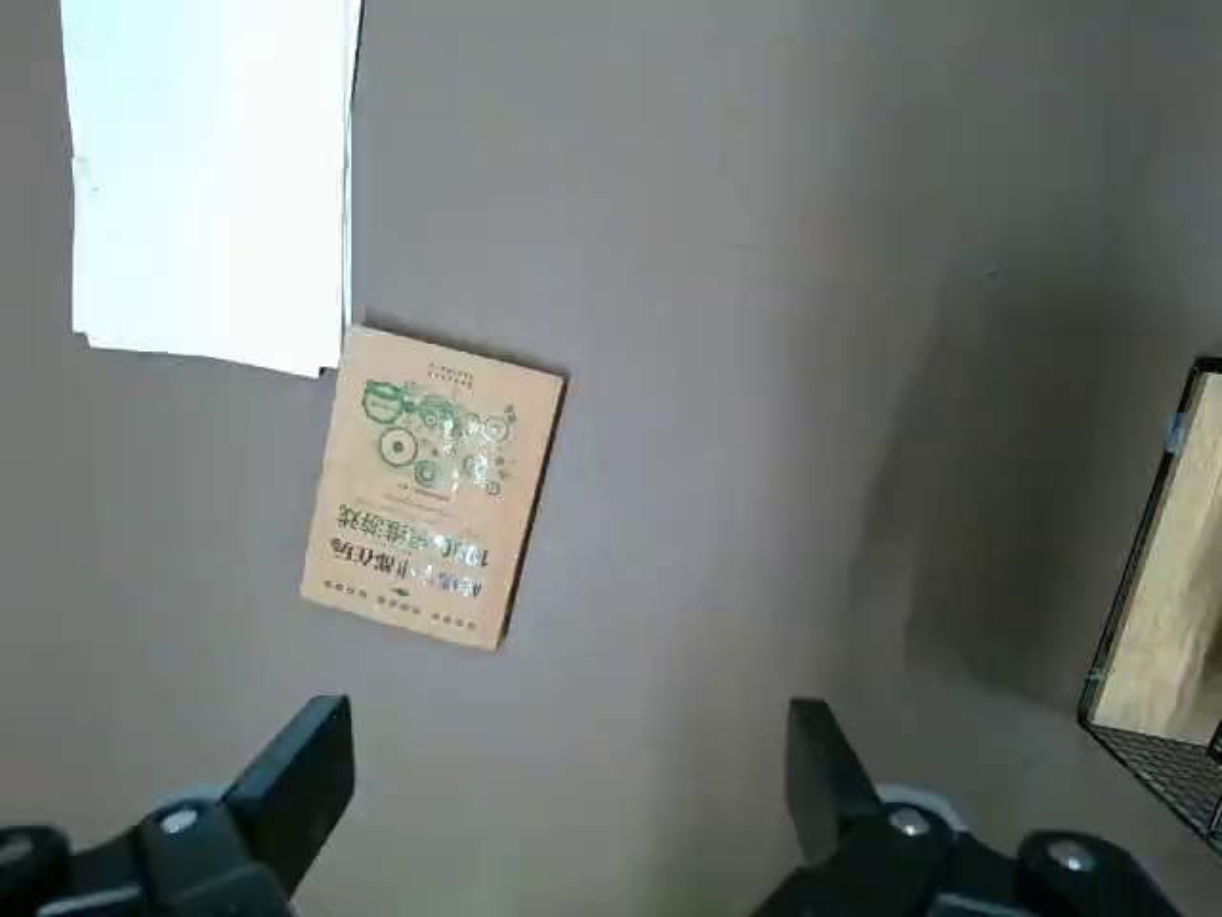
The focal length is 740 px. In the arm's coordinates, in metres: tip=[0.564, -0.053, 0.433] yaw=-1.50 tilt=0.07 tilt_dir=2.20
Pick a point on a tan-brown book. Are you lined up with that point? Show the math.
Tan-brown book: pixel (440, 440)
Where the gripper would land: (644, 444)
Offset right in the image ~ -0.160 m
Offset up in the image ~ 0.003 m
Image right, in the arm's axes = (cos(yaw), sin(yaw)) = (cos(-1.50), sin(-1.50)) = (0.071, -0.997)
Image up, in the arm's axes = (-sin(yaw), cos(yaw)) = (0.997, 0.071)
Move = offset right * image right + offset up * image up = -0.160 * (0.071, -0.997) + 0.003 * (0.997, 0.071) = (-0.008, 0.160) m
Goal = tip + move = (0.564, -0.053) + (-0.008, 0.160) = (0.556, 0.107) m
Distance to move = sqrt((-0.008)**2 + 0.160**2) = 0.160 m
Lined up (within 0.02 m)? 0.160 >= 0.02, so no
